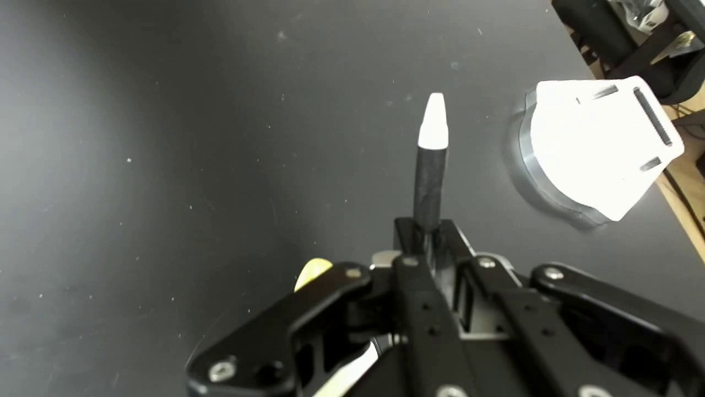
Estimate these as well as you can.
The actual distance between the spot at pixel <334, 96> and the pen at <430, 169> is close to 27 cm.
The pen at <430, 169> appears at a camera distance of 16 cm.
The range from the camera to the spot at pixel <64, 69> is 32 cm.
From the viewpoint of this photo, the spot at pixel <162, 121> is 34 cm away.
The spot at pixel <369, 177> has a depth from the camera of 40 cm.
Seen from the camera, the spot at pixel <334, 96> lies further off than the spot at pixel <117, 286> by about 12 cm.
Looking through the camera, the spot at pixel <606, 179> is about 50 cm away.
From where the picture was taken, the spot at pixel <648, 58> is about 118 cm away.
